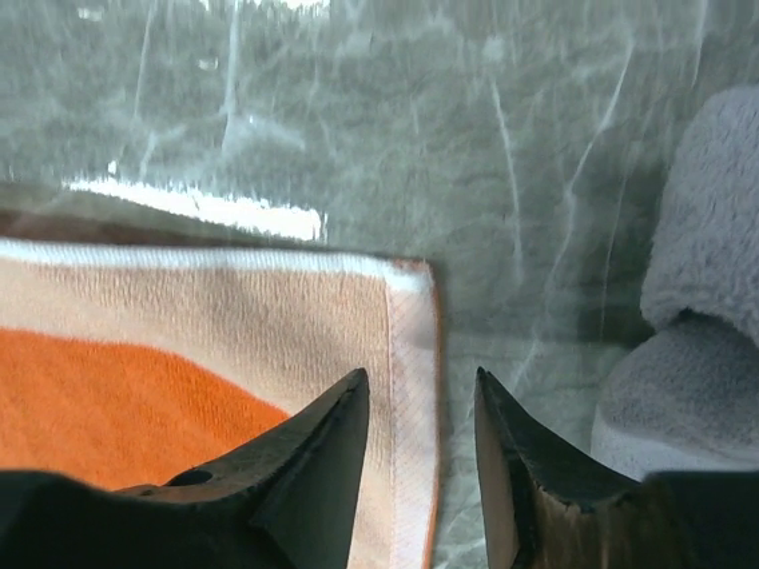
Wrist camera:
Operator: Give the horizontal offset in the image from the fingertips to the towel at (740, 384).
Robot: right by 6.3 cm
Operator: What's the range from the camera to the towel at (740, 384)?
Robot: ~9.9 cm
